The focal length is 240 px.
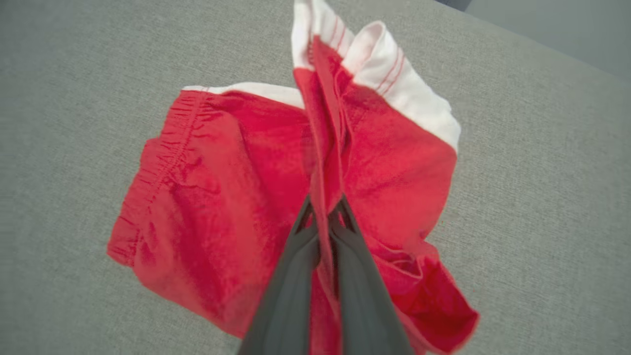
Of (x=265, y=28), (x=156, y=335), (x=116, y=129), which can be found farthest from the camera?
(x=265, y=28)

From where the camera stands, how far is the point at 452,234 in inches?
7.12

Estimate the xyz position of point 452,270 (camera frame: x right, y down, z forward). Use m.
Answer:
(0.100, 0.069, 0.176)

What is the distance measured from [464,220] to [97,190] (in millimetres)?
278

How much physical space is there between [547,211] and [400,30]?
203 mm

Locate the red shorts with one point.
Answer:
(222,197)

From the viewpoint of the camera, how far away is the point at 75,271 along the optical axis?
16.9 centimetres

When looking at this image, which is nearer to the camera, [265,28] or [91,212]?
[91,212]

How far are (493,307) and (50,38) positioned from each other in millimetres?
434

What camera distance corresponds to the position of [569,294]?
177 millimetres

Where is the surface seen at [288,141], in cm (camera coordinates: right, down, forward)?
(-1.9, -2.5, 17.4)

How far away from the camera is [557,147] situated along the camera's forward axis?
0.205 m

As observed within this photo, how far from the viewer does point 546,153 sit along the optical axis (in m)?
0.203

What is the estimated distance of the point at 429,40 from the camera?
0.228 m

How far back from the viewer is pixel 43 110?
0.190m

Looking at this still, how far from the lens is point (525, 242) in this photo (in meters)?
0.183

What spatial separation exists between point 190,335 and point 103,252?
87 millimetres
